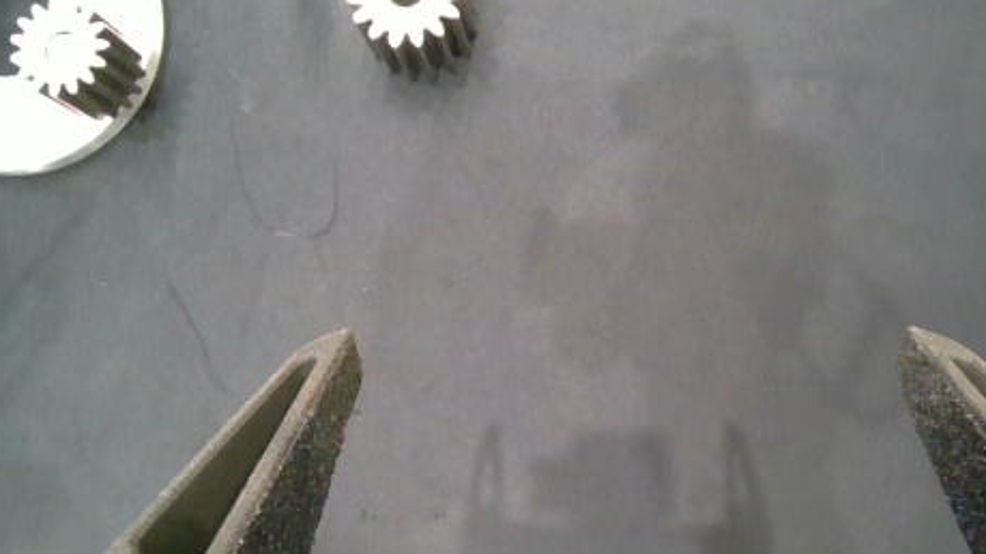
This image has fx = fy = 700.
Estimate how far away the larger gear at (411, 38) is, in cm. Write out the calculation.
Physical size ≈ 4.6 cm
Endpoints: (368, 38), (473, 38)
Apparent size = 473 - 368 = 105 px
Depth = focal length · physical size / apparent size = 700 · 4.6 / 105 = 30.7 cm
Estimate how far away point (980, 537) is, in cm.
10.0
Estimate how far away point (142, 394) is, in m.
0.317
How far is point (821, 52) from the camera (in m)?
0.314
